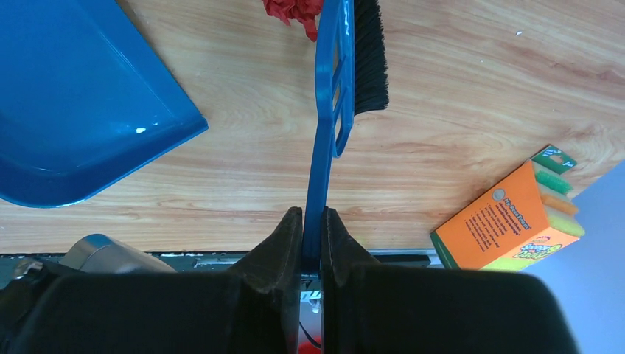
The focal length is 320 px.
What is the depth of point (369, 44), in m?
0.173
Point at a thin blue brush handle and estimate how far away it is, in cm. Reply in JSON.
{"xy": [326, 144], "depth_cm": 12.9}
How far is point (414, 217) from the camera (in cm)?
35.8
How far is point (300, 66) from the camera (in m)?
0.199
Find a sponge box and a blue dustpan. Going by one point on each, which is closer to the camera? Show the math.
Sponge box: pixel (506, 231), depth ~ 31.3 cm
Blue dustpan: pixel (98, 110), depth ~ 19.0 cm
Depths: 19.0 < 31.3
Closer: blue dustpan
